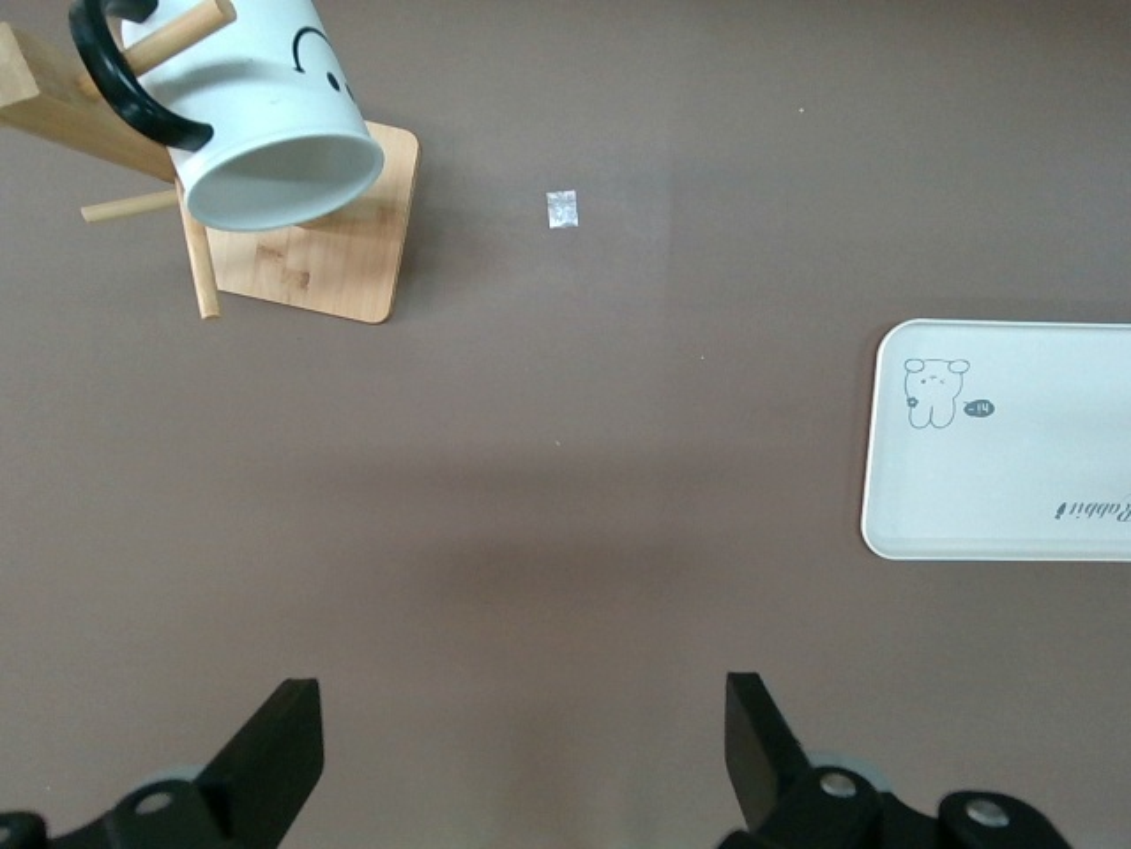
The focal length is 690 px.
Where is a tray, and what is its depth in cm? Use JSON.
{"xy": [999, 443], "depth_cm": 61.7}
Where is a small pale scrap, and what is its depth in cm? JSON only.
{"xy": [559, 202], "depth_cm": 57.3}
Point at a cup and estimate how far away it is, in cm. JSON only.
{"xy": [257, 119], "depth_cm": 28.7}
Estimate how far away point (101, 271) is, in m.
0.57
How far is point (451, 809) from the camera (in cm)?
66.5
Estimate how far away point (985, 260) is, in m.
0.59
